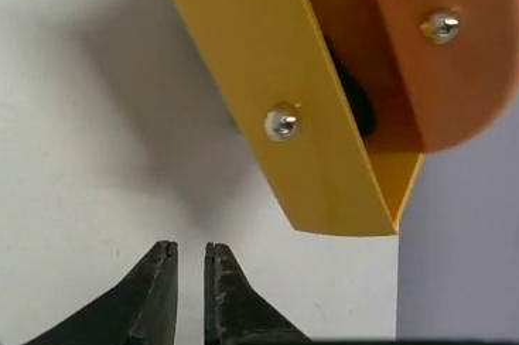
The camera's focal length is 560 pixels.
### With respect to the gripper, is the small metal knob at (440,28) located on the left or on the right? Reply in plain English.
In the photo, the small metal knob at (440,28) is found to the right of the gripper.

### how far forward along the approach axis is the small metal knob at (440,28) relative to the finger tips
Answer in centimetres. Round it. Reply in plain English.
The remaining forward travel before the fingers are even with the small metal knob at (440,28) is 20 centimeters.

